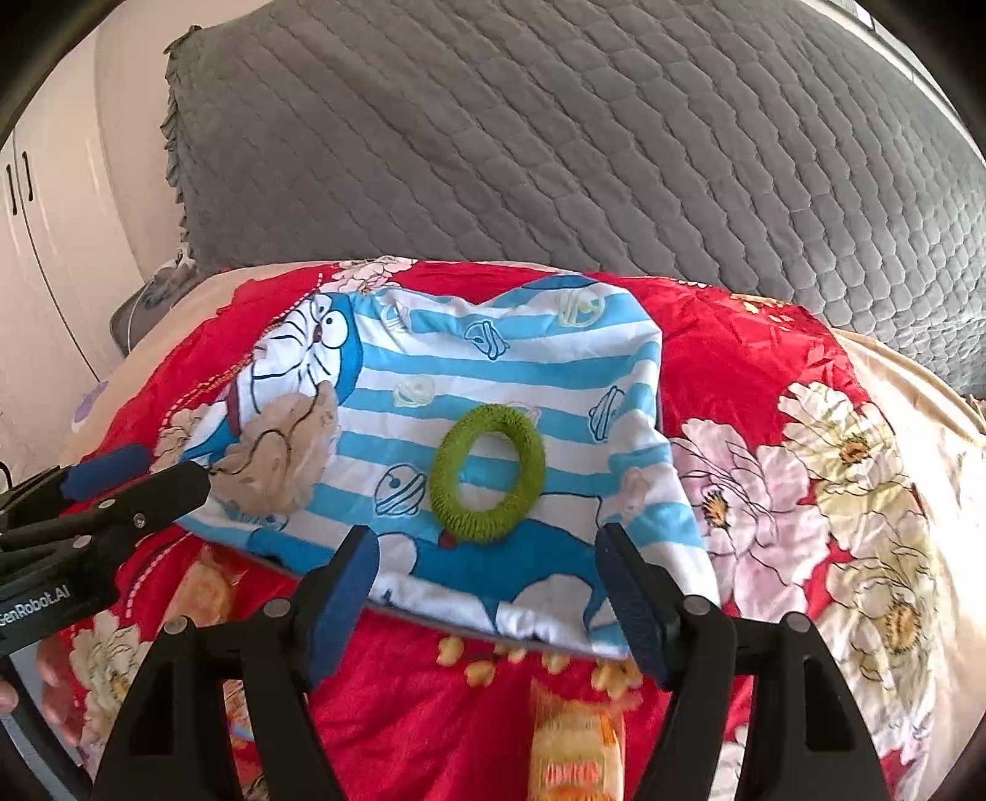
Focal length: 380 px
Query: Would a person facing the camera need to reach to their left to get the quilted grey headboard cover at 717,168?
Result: yes
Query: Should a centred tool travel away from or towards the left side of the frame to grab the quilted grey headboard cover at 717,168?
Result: away from
